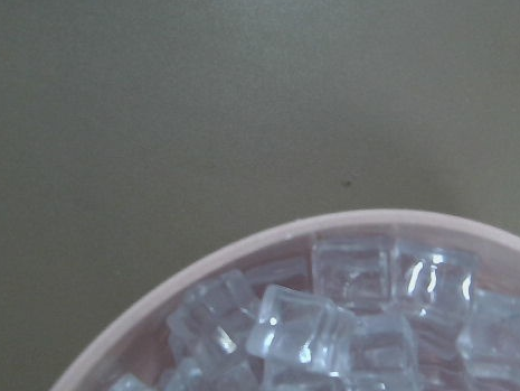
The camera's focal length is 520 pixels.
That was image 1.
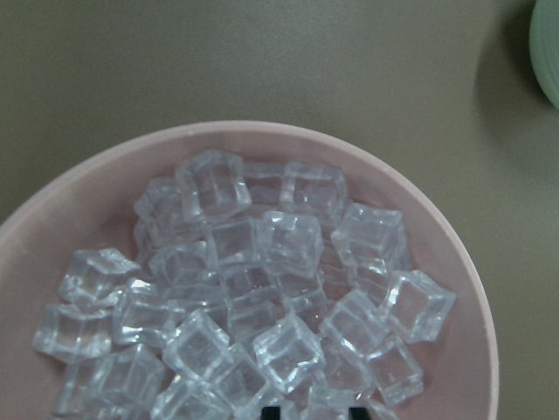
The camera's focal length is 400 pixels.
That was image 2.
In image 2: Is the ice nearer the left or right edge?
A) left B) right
B)
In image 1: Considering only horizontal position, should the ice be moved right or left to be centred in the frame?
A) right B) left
B)
